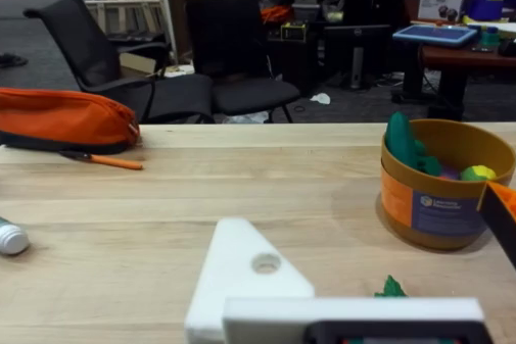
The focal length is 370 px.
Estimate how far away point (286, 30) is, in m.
3.018
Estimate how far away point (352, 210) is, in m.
0.464
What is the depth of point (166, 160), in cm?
56.9
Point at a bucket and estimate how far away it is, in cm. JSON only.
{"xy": [444, 185], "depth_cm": 34.7}
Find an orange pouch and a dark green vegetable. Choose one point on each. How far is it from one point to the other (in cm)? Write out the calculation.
Orange pouch: pixel (58, 118), depth ≈ 56.8 cm
Dark green vegetable: pixel (393, 285), depth ≈ 31.8 cm
Difference in the image plane ≈ 48.9 cm
Depth difference = 56.8 - 31.8 = 25.0 cm
Total distance = √(difference in the image plane² + depth difference²) = √(48.9² + 25.0²) = 54.9 cm
